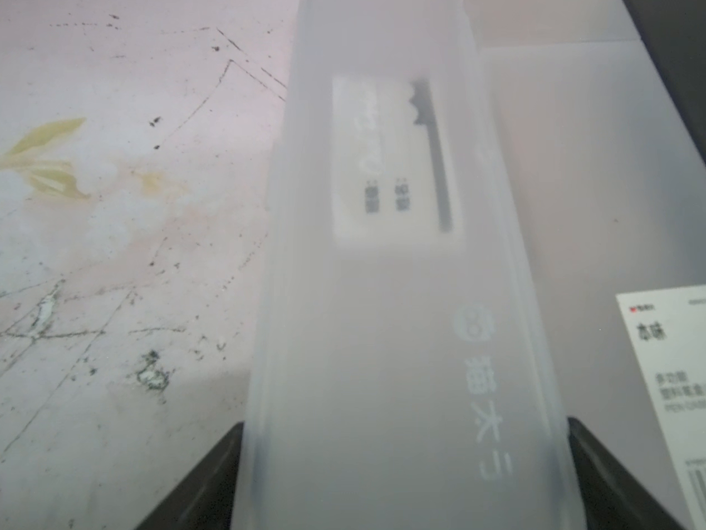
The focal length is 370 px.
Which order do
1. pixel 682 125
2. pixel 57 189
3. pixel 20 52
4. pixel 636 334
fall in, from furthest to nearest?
pixel 20 52, pixel 57 189, pixel 682 125, pixel 636 334

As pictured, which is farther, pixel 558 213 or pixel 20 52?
pixel 20 52

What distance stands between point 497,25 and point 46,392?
20.7 cm

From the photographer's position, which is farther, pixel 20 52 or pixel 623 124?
pixel 20 52

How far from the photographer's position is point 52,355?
0.457 ft

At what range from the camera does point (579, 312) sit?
0.342 feet

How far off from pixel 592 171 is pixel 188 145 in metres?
0.16

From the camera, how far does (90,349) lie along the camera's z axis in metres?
0.14

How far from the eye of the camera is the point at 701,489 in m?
0.09

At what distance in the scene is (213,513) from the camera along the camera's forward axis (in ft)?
0.24

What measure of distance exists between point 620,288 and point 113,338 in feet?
0.54

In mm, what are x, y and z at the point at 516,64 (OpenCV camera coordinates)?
(68, -78, 141)

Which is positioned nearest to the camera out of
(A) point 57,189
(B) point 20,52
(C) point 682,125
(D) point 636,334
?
(D) point 636,334

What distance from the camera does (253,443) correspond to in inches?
3.55

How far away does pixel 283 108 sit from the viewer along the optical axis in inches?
6.63

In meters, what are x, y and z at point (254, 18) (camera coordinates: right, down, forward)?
(-0.050, -0.120, 0.192)

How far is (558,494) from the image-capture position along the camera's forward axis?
77mm

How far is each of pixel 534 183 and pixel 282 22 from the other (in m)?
0.15

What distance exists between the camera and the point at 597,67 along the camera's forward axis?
135 millimetres

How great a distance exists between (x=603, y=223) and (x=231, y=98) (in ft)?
0.53

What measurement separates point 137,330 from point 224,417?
4.2 centimetres

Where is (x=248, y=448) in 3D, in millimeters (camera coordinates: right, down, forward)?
(-22, 36, 89)

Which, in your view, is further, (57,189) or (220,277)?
(57,189)
